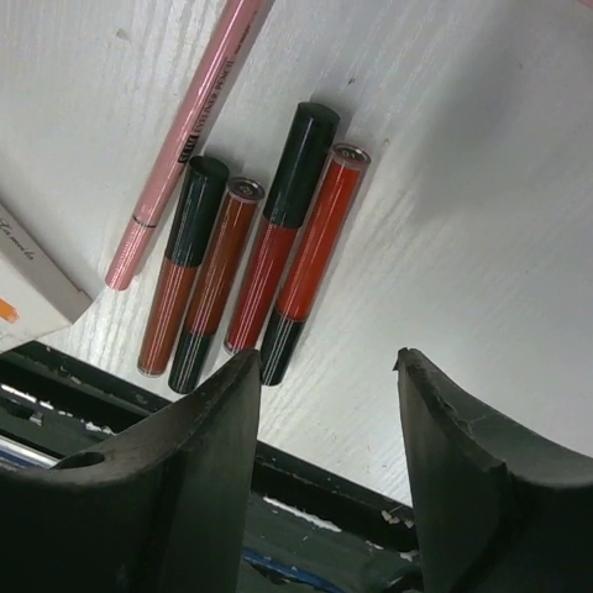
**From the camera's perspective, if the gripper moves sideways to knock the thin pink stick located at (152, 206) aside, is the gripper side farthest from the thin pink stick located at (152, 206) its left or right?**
Right

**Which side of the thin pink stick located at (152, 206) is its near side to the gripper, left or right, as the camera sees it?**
Right

